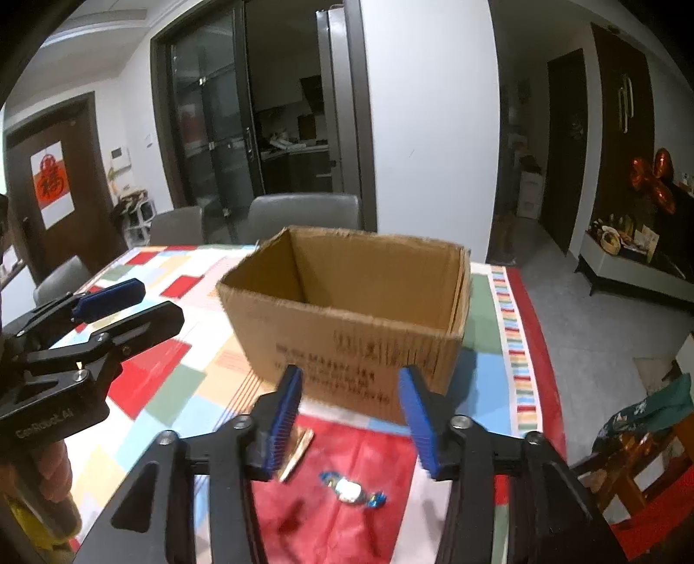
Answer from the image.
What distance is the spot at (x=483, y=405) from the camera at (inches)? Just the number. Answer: 10.8
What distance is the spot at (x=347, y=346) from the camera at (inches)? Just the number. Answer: 8.3
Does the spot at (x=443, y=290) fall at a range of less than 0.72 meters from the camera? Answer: yes
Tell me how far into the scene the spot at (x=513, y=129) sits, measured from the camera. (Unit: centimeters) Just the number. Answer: 256.1
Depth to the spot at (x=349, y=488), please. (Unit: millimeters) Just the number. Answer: 203
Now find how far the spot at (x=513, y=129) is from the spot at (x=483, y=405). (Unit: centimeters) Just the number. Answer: 388.6
